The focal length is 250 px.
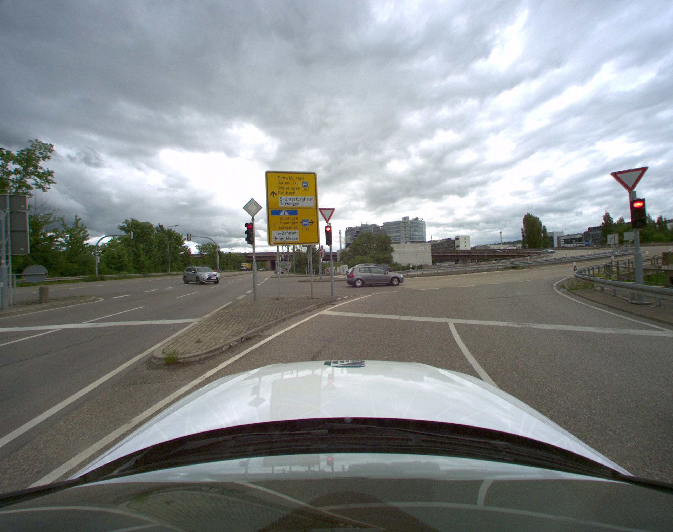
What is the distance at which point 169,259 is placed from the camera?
56782 millimetres

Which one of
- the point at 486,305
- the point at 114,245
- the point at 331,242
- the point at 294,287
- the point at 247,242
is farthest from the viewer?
the point at 114,245

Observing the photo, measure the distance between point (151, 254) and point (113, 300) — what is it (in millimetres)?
43286

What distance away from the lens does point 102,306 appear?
1030 cm

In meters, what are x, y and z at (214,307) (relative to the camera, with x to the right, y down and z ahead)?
(-4.90, 1.64, 9.73)

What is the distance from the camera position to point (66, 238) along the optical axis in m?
32.1

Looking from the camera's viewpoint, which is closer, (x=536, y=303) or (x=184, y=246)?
(x=536, y=303)

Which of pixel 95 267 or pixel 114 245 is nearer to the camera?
pixel 95 267

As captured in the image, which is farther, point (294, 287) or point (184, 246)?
point (184, 246)

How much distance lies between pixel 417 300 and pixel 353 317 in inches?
158

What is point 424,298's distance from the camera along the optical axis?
1094cm

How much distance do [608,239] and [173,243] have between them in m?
86.0

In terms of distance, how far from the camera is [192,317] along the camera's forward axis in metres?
7.75

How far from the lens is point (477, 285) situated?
16435 mm

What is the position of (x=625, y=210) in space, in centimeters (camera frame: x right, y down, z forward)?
(935, -175, 830)

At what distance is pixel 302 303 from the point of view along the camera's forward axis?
367 inches

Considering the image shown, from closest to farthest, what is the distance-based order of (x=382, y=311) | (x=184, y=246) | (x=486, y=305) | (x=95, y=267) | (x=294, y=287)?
(x=382, y=311) < (x=486, y=305) < (x=294, y=287) < (x=95, y=267) < (x=184, y=246)

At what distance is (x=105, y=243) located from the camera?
39.6 metres

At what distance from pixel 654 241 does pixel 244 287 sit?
10786 cm

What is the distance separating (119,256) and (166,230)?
56.9ft

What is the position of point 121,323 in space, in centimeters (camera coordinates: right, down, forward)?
(-606, 162, 696)

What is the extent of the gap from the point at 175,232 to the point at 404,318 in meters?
66.1

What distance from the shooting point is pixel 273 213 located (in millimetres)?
11060
